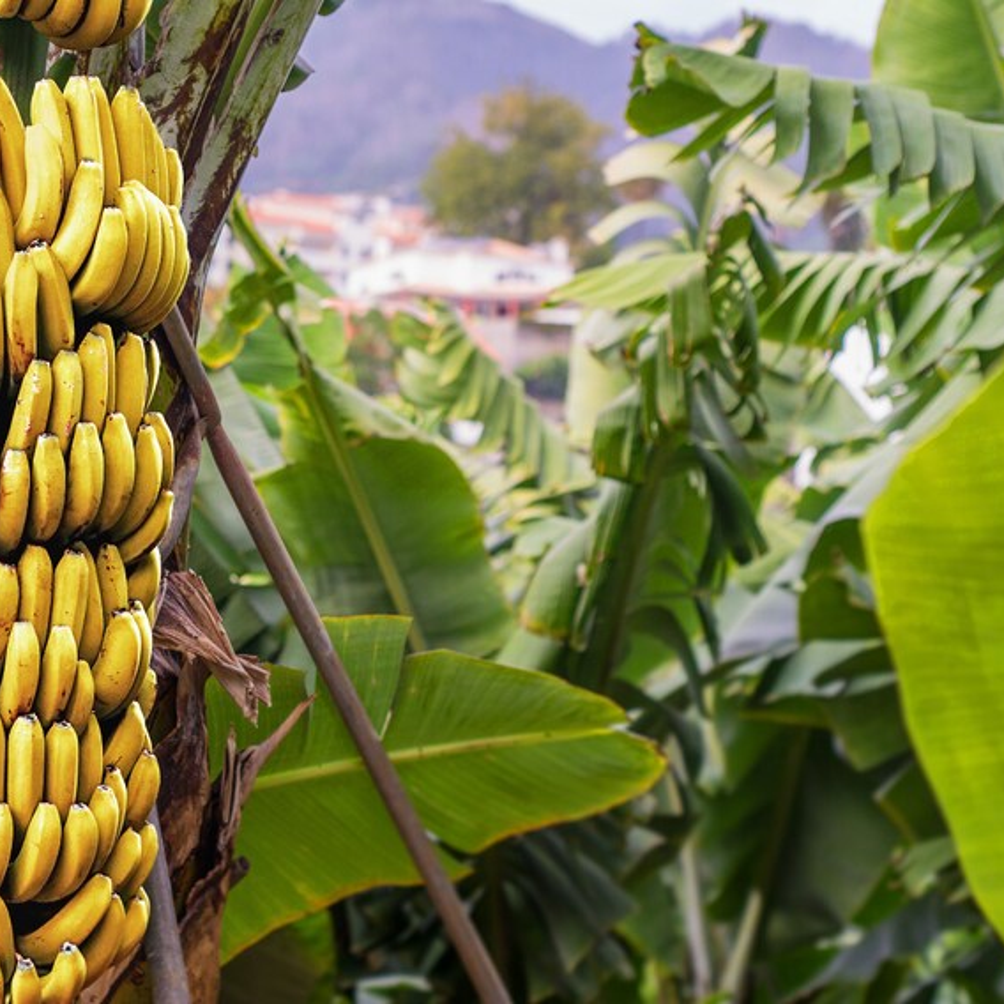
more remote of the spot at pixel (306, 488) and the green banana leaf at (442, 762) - The spot at pixel (306, 488).
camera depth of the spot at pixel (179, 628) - 5 feet.
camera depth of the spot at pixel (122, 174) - 5 feet.
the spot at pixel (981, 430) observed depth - 4 feet.
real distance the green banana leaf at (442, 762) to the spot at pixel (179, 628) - 3 feet.
